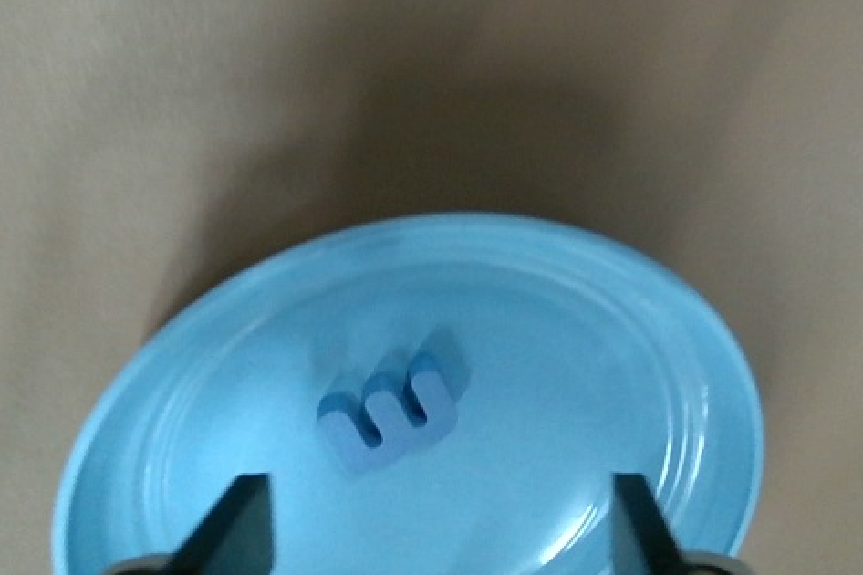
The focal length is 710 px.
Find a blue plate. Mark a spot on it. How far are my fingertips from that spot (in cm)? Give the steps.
Where the fingertips would meet: pixel (443, 500), depth ≈ 16.4 cm
Blue plate: pixel (458, 548), depth ≈ 22.7 cm
Forward = object depth - fingertip depth = 22.7 - 16.4 = 6.3 cm
Right of the fingertips ≈ 0.1 cm
Down from the fingertips ≈ 4.0 cm
Distance = √(forward² + right² + down²) = √(6.3² + 0.1² + 4.0²) = 7.5 cm
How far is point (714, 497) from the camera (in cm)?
22.3
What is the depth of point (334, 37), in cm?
16.9
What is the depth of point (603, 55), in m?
0.185
